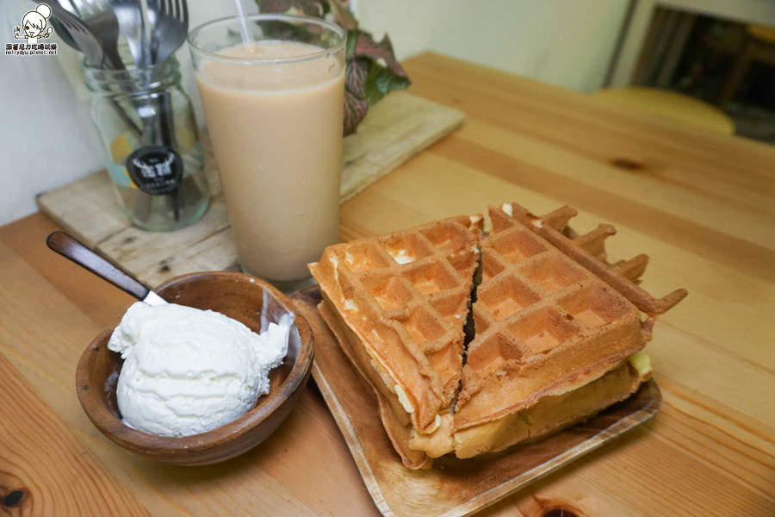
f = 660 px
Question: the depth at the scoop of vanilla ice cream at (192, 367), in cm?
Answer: Roughly 29.2 cm.

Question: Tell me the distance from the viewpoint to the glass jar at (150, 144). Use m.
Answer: Roughly 0.414 m.

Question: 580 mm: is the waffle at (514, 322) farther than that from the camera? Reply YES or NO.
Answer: NO.

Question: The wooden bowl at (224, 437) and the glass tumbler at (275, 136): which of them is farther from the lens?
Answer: The glass tumbler.

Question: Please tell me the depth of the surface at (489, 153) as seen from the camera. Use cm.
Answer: Roughly 56.9 cm.

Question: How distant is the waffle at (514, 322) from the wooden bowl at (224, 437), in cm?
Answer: Roughly 14.3 cm.

